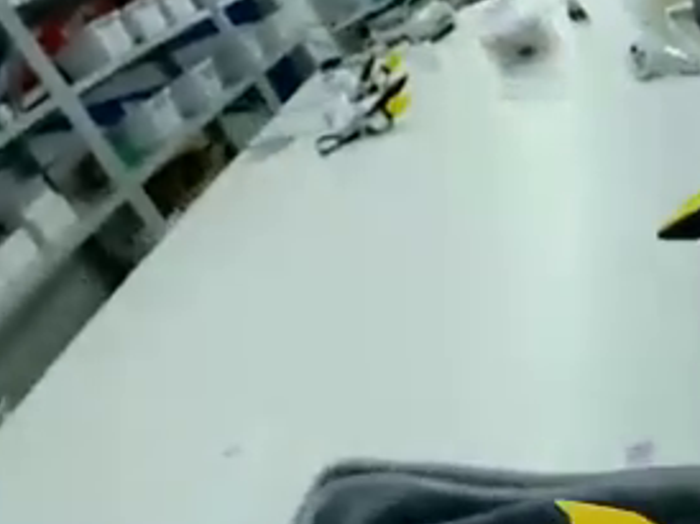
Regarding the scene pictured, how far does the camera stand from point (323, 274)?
28.77 inches

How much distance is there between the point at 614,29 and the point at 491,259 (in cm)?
70.3

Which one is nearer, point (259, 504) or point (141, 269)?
point (259, 504)

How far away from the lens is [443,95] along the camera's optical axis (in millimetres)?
1088

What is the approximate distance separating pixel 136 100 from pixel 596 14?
320.1 centimetres

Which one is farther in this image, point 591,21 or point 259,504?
point 591,21

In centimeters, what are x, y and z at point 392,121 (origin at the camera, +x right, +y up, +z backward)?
(9.2, 28.1, -107.4)

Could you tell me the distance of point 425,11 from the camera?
4.862ft

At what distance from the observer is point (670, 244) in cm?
45.9

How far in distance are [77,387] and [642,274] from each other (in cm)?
82.3

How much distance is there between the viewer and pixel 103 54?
255.9cm

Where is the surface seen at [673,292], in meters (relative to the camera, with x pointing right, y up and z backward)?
(0.289, -0.024, -0.415)

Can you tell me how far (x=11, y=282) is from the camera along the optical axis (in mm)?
2088

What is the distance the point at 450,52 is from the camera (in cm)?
133.8

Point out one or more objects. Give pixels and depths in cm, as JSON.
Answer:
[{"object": "white table", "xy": [412, 305], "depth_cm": 58.5}]

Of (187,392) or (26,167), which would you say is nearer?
(187,392)

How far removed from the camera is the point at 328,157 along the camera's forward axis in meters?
1.125

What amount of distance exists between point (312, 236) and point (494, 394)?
1.558 ft
